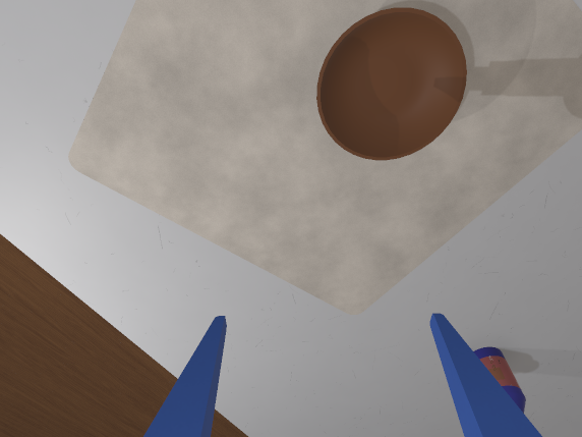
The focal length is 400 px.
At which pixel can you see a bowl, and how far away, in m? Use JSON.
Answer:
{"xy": [392, 84], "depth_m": 0.344}

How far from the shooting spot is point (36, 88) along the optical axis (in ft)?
1.15

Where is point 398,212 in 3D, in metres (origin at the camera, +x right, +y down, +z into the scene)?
(0.114, -0.006, 0.421)

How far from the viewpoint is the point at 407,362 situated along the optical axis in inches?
22.32

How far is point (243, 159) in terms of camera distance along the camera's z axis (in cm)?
38.7

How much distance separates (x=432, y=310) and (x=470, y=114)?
0.26 metres

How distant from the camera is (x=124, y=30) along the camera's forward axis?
1.064 feet

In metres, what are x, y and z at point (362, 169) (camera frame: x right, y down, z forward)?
(0.071, -0.048, 0.393)

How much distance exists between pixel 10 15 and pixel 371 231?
36.8 cm

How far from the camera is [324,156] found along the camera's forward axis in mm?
385

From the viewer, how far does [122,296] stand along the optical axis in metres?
0.49

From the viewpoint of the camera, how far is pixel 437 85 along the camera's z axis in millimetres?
338

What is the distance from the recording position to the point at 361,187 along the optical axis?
1.328 ft

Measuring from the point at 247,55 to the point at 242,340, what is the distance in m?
0.36
